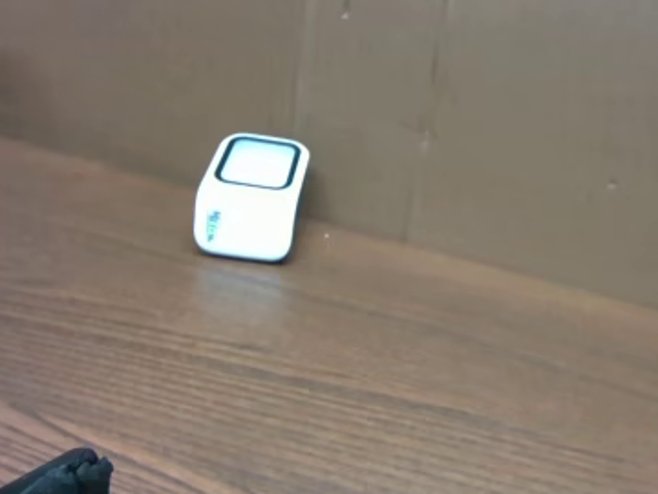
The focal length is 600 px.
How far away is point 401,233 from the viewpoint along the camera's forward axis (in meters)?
0.66

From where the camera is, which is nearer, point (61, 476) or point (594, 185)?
point (61, 476)

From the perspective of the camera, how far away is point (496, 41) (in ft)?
1.80

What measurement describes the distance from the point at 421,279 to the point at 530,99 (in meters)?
0.20

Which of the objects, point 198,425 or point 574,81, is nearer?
point 198,425

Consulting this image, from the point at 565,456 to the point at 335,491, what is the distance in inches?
6.03

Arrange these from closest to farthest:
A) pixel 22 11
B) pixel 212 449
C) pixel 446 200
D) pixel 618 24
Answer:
pixel 212 449 → pixel 618 24 → pixel 446 200 → pixel 22 11

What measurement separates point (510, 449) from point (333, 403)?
0.12 metres

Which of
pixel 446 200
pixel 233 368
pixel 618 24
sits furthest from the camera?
pixel 446 200

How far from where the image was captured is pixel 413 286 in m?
0.56

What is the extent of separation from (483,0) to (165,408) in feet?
1.44

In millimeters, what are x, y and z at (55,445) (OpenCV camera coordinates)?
(-148, 110, 349)

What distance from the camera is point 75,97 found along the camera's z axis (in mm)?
780

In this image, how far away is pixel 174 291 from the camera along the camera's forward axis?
51.3cm

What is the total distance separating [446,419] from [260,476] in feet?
0.42

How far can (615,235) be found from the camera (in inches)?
22.14

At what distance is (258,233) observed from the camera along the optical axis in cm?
55.9

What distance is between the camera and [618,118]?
0.53 meters

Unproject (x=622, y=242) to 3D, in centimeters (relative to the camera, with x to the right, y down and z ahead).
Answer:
(29.5, -0.5, 56.1)

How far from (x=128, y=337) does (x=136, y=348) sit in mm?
15

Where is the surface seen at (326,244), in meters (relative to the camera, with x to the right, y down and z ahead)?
(0.000, -0.003, 0.631)

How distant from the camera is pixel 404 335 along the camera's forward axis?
481 millimetres

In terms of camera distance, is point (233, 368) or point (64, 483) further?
point (233, 368)
